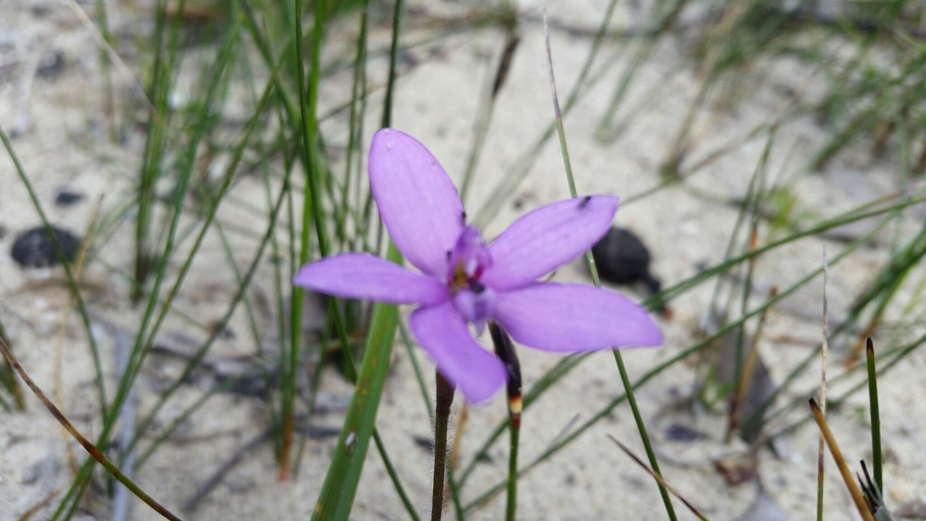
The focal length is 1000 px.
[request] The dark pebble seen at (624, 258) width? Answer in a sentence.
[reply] The true width of the dark pebble seen at (624, 258) is 0.010 m.
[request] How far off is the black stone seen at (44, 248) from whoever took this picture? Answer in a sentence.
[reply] The black stone seen at (44, 248) appears at a camera distance of 0.164 m.
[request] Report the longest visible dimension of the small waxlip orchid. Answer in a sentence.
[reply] The actual length of the small waxlip orchid is close to 0.036 m.
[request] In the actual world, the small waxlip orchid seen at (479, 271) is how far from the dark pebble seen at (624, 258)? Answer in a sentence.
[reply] Going straight from the small waxlip orchid seen at (479, 271) to the dark pebble seen at (624, 258) covers 0.087 m.
